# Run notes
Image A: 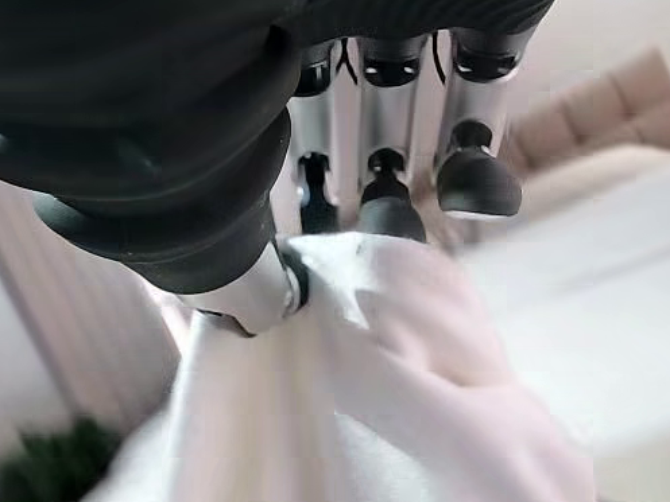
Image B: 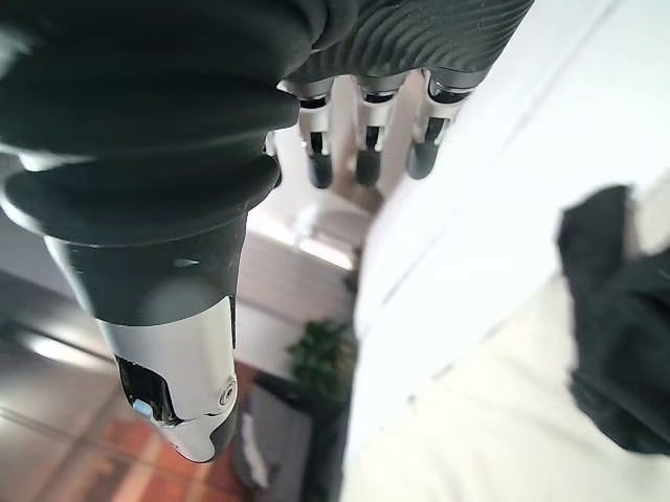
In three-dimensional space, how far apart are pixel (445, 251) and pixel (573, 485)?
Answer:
49.8 centimeters
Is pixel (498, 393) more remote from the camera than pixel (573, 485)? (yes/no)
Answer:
yes
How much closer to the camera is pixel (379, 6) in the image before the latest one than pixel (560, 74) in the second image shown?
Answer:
54.0 centimeters
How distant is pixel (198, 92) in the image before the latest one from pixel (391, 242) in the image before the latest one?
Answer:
6.9 centimeters
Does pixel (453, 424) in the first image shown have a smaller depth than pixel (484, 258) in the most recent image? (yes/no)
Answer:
yes
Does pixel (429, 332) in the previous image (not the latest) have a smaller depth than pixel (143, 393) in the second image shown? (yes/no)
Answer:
no
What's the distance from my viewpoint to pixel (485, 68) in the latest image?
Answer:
9.3 centimeters
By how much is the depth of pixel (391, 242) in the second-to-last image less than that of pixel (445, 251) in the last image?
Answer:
65.4 centimeters
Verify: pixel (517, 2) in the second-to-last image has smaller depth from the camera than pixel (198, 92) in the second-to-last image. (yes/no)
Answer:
no
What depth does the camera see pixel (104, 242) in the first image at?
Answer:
6.6 centimeters
